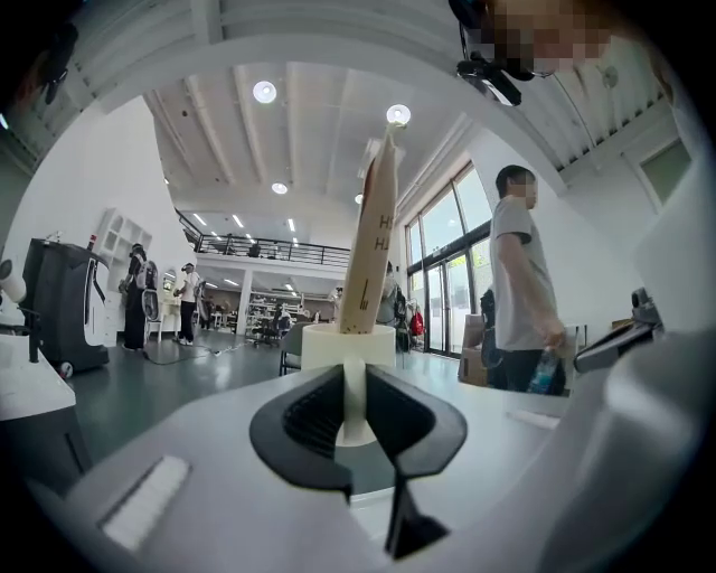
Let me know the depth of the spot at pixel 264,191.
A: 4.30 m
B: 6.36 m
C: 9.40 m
B
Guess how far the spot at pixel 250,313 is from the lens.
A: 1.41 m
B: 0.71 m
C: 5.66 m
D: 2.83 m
C
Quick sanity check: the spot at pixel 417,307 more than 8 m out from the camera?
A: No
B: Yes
A
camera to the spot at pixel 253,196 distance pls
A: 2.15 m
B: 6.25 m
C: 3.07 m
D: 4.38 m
B
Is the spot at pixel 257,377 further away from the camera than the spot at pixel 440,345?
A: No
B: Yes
A
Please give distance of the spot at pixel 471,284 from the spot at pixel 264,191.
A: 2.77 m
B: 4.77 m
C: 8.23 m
C
